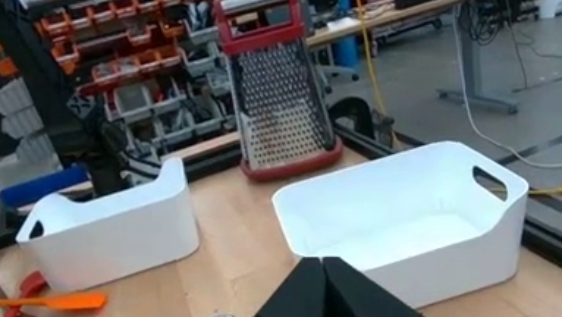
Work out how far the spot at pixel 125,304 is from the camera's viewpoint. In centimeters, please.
Around 49.1 centimeters.
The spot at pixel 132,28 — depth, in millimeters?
Around 2248 millimeters.
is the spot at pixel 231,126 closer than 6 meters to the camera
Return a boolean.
true
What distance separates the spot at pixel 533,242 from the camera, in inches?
It's about 16.3 inches away.
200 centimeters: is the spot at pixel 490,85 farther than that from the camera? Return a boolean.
true
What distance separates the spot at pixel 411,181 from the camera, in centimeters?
The spot at pixel 411,181 sits about 48.5 centimeters away.
